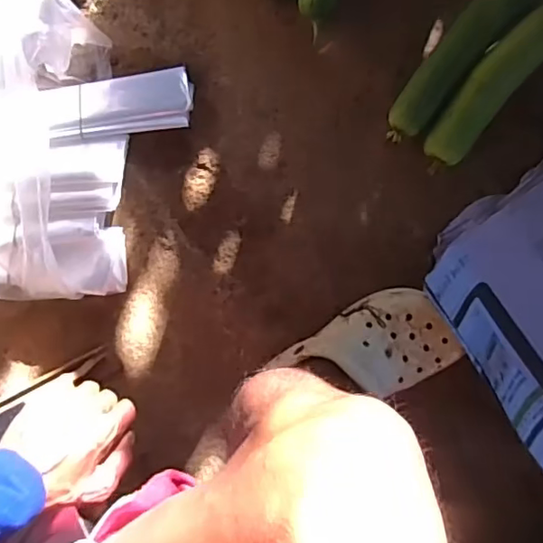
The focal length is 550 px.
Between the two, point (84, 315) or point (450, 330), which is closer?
point (450, 330)

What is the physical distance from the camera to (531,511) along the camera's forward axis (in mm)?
733

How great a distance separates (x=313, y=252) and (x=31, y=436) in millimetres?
362

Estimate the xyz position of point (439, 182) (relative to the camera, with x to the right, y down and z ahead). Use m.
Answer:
(0.219, -0.119, 0.695)

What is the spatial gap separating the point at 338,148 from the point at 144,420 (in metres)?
0.426

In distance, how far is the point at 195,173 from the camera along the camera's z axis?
697 mm

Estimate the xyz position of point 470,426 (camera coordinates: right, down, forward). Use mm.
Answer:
(268, 200, 775)

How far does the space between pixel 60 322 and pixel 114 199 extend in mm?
183

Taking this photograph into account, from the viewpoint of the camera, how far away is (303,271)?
70.1 cm

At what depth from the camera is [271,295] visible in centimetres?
70.8

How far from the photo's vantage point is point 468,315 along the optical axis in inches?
26.03

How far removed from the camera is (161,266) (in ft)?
2.332

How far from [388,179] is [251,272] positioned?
0.212 meters

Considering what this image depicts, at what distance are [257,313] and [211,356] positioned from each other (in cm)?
8.0

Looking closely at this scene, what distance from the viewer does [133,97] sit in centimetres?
67.5

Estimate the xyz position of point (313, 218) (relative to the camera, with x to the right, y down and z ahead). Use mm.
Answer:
(55, -73, 695)

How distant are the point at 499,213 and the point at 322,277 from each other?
0.767 feet

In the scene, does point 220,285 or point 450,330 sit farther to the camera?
point 220,285

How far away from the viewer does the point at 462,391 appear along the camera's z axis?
77.8 centimetres

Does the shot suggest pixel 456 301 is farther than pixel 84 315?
No

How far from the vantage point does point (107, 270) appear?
2.245ft
